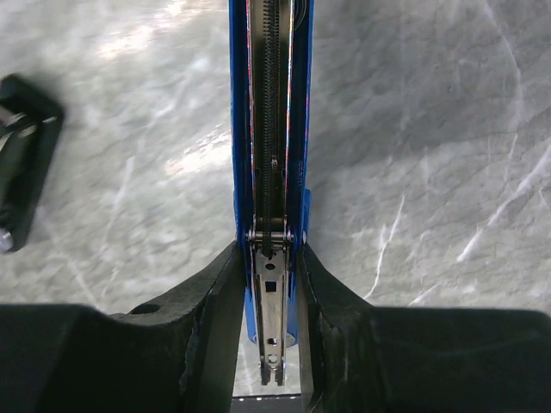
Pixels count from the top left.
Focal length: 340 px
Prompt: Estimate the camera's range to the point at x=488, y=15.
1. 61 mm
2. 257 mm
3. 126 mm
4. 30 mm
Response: 3

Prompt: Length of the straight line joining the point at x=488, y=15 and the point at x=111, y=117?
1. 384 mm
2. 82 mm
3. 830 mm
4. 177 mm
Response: 4

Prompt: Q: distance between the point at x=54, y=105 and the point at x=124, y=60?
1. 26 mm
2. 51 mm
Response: 2

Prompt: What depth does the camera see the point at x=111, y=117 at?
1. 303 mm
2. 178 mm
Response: 2

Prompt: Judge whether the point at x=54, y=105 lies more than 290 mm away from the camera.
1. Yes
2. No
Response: 2

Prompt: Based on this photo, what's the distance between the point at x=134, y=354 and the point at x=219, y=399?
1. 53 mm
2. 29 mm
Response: 1

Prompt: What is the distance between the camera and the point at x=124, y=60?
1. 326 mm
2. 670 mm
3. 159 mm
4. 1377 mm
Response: 3

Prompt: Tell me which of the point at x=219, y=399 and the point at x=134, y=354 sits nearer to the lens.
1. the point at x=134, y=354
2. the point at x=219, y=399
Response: 1

